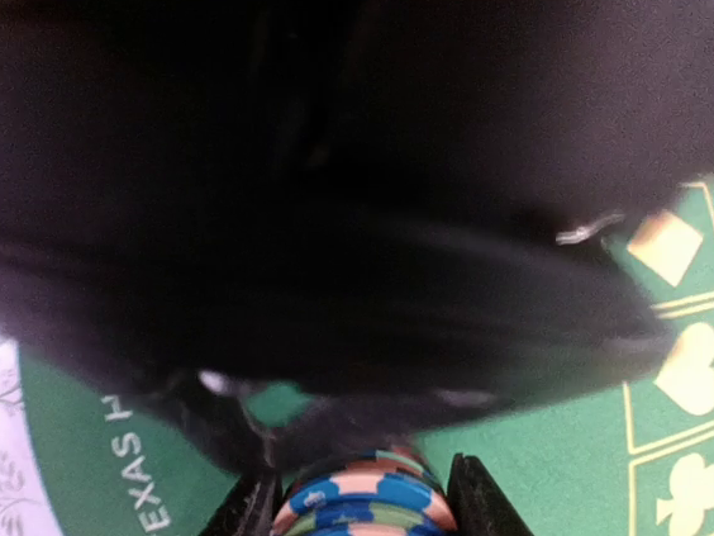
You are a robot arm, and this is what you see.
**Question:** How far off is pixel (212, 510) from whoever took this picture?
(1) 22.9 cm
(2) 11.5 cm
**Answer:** 2

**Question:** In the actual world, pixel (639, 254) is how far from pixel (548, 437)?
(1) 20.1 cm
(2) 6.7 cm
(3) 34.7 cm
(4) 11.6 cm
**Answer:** 2

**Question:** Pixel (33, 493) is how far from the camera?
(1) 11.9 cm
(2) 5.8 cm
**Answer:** 1

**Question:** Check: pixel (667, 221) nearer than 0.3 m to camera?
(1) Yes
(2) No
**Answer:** 1

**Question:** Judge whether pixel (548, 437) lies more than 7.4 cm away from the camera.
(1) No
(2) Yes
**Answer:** 2

